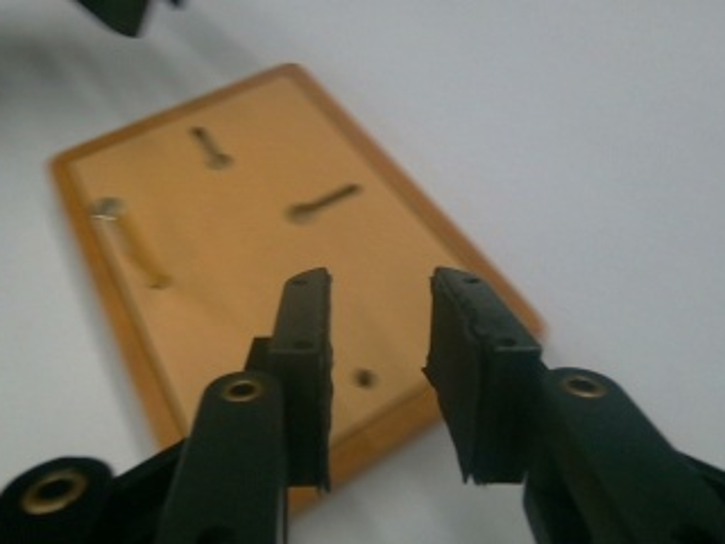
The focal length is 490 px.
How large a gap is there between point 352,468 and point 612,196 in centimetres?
16.0

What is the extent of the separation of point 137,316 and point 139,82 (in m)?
0.156

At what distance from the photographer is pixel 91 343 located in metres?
0.178

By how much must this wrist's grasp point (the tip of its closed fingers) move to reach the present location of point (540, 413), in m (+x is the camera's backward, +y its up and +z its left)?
(0.042, -0.014, -0.022)

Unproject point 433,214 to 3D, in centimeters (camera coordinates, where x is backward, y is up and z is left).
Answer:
(-19.0, 2.2, -2.7)

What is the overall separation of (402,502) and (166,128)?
0.176 metres

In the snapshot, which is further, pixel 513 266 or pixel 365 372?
pixel 513 266

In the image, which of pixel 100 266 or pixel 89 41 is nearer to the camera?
pixel 100 266

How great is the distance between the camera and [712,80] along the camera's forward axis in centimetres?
26.0

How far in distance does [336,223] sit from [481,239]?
6.2cm

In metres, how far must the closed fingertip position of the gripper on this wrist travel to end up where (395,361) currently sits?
0.052

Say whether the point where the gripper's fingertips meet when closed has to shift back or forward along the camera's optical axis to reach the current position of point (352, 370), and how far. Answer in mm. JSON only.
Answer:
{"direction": "forward", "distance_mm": 45}

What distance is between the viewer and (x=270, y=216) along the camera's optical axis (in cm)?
18.6

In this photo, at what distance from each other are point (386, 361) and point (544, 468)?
9.1 centimetres

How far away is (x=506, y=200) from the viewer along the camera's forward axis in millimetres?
216

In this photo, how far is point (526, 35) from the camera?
281mm

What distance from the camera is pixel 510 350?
0.238 ft

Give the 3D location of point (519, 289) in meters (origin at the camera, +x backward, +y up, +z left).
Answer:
(-0.192, -0.006, -0.060)

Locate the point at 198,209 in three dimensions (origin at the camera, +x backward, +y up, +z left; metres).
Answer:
(-0.187, 0.024, 0.063)

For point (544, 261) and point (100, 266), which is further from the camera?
point (544, 261)

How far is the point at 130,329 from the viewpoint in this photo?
16.4cm

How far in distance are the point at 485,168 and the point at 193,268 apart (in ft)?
0.444

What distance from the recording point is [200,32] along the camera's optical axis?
282mm

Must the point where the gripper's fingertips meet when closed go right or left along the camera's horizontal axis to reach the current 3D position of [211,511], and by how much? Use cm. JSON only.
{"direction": "left", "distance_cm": 1.8}

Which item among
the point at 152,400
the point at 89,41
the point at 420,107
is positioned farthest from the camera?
the point at 89,41

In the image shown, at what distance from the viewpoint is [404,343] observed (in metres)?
0.163

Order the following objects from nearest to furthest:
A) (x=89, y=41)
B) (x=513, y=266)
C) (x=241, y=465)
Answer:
(x=241, y=465) < (x=513, y=266) < (x=89, y=41)
